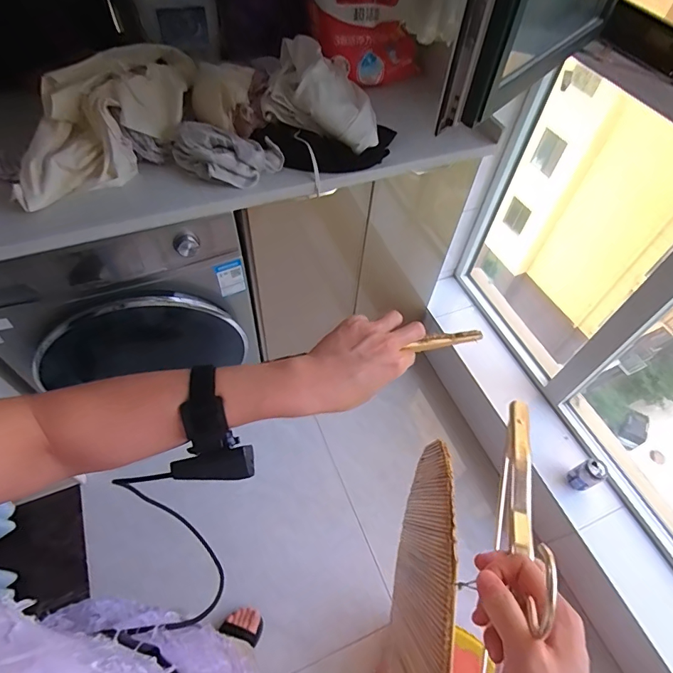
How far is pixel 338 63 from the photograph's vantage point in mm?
1030

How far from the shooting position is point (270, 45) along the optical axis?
3.875ft

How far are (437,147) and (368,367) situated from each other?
749 millimetres

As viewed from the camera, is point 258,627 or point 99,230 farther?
point 258,627

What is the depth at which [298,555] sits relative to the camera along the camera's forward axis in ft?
4.201

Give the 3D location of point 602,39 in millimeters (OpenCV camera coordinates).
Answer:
(569, -634, 922)

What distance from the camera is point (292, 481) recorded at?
1.318 metres

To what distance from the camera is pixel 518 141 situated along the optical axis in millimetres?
1250

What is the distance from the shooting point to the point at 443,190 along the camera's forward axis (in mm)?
1557

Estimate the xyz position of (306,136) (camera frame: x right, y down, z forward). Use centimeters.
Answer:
(-6.7, -45.2, 97.9)

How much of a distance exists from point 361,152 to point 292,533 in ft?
3.512

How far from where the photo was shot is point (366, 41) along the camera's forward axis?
1.047 metres

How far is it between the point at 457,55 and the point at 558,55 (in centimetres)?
27.4

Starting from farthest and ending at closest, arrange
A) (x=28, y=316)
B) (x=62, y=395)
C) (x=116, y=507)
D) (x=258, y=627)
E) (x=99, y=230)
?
(x=116, y=507)
(x=258, y=627)
(x=28, y=316)
(x=99, y=230)
(x=62, y=395)

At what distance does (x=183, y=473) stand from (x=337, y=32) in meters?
1.075

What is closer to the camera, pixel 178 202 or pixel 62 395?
pixel 62 395

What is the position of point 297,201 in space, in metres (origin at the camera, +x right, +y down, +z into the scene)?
(-0.086, -0.294, 0.941)

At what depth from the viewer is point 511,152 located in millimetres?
1280

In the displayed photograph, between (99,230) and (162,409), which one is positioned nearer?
(162,409)

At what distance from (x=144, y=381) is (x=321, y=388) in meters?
0.155

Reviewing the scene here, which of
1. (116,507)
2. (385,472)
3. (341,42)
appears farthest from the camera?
(385,472)

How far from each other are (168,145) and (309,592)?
3.988 ft

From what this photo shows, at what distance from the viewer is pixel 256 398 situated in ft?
1.241
